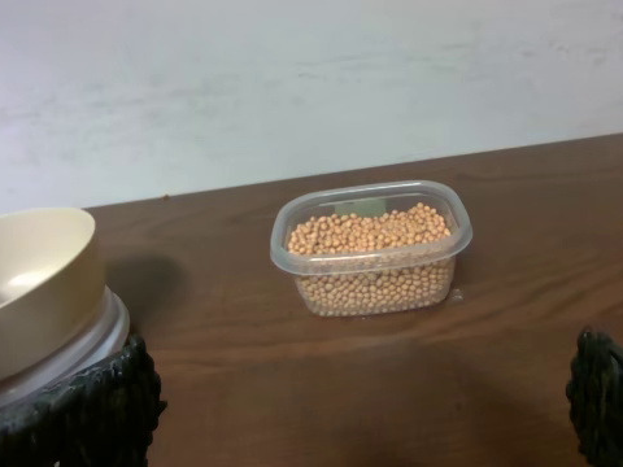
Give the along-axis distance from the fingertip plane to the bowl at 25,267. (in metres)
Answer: 0.25 m
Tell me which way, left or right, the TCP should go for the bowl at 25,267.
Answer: left
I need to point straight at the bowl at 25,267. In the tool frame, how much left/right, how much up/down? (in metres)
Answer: left 0.30 m and down 0.11 m
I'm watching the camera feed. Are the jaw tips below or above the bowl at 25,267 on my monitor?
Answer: below
